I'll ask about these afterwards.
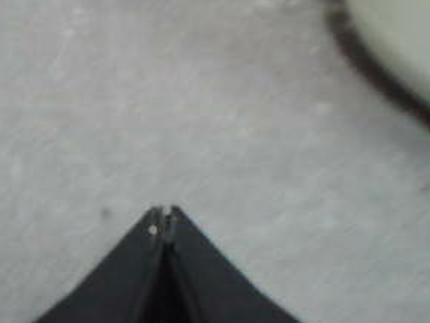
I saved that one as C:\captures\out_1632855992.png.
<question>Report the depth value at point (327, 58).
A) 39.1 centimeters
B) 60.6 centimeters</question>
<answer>A) 39.1 centimeters</answer>
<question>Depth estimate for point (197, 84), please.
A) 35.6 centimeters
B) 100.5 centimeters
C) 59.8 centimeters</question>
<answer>A) 35.6 centimeters</answer>
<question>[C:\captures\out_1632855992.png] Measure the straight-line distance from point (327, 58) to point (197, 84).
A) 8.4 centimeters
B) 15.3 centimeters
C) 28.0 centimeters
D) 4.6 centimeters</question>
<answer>A) 8.4 centimeters</answer>
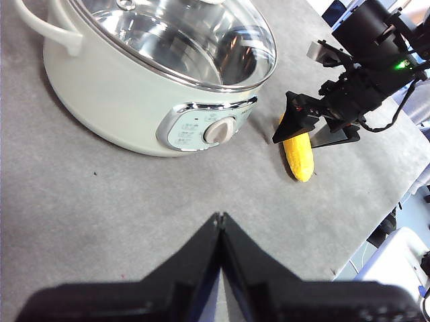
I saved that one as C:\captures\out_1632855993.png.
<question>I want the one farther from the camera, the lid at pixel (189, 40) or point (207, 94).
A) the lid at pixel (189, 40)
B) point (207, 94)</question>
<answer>A) the lid at pixel (189, 40)</answer>
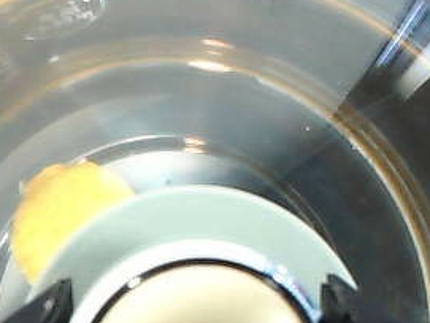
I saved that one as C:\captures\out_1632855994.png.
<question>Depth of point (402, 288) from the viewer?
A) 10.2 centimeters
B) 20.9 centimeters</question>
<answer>B) 20.9 centimeters</answer>
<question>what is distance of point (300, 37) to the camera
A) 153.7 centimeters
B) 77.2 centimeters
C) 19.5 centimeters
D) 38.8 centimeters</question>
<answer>C) 19.5 centimeters</answer>
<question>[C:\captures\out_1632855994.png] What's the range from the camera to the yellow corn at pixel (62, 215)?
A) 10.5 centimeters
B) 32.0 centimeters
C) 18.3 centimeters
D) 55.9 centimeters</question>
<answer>C) 18.3 centimeters</answer>
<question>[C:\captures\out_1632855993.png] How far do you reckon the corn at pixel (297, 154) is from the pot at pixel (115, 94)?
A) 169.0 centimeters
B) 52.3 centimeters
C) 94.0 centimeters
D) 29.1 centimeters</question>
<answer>D) 29.1 centimeters</answer>
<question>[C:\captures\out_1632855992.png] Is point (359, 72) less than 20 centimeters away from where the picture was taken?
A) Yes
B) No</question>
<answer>B) No</answer>
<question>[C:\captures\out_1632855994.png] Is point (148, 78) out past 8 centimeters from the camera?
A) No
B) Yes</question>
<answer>B) Yes</answer>
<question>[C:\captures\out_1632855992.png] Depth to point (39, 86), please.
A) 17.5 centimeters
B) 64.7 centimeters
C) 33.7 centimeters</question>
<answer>C) 33.7 centimeters</answer>
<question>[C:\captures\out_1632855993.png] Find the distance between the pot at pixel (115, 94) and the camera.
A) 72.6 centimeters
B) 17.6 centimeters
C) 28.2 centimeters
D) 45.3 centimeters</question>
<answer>C) 28.2 centimeters</answer>
